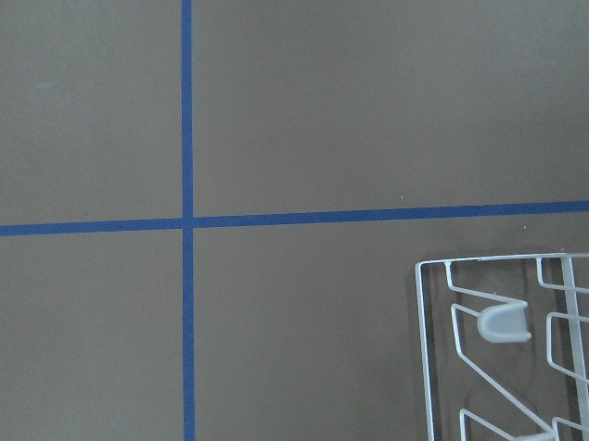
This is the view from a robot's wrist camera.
- If you measured straight from point column 358, row 155 to point column 440, row 61 with a ruler, what would you get?
- approx 4.7 inches
- What's the camera's distance to point column 302, row 74?
- 16.4 inches or so.
- What's the range from the camera to point column 461, row 204?
- The depth is 15.5 inches.
- Depth of point column 428, row 316 from the viewer?
- It's roughly 15.0 inches from the lens.
- How far from the camera would you say point column 471, row 178 is?
- The depth is 15.6 inches.
- how far is point column 428, row 316 from point column 461, row 204 in real life
- It's about 4.2 inches.
